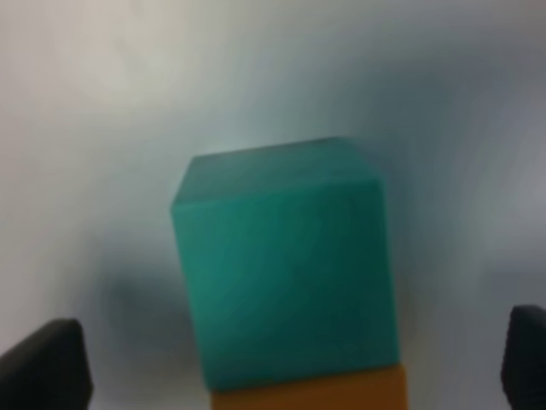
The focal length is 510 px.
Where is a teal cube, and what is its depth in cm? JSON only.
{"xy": [286, 265], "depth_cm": 10.5}
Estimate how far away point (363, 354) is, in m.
0.11
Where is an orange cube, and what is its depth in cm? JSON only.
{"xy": [311, 395], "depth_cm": 11.1}
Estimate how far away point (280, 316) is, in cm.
10.8
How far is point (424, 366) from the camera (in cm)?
15.6
